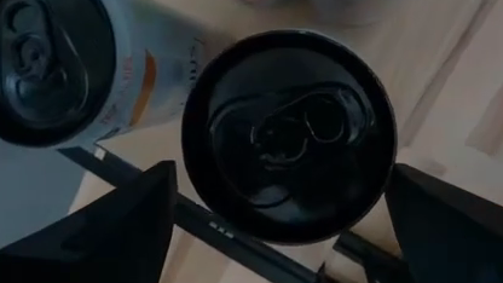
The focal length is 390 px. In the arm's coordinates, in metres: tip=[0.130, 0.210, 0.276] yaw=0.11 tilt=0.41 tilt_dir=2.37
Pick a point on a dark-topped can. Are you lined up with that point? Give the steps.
Dark-topped can: pixel (288, 137)
Where the gripper would land: (292, 184)
Offset right in the image: about -0.002 m
Offset up in the image: about 0.013 m
Image right, in the arm's axes = (cos(yaw), sin(yaw)) = (cos(0.11), sin(0.11)) = (0.994, 0.110)
Image up, in the arm's axes = (-sin(yaw), cos(yaw)) = (-0.110, 0.994)
Move = offset right * image right + offset up * image up = -0.002 * (0.994, 0.110) + 0.013 * (-0.110, 0.994) = (-0.003, 0.013) m
New position = tip + move = (0.130, 0.210) + (-0.003, 0.013) = (0.127, 0.223) m
Length of the move = sqrt((-0.003)^2 + 0.013^2) = 0.013 m
Lined up (within 0.02 m)? 0.013 < 0.02, so yes
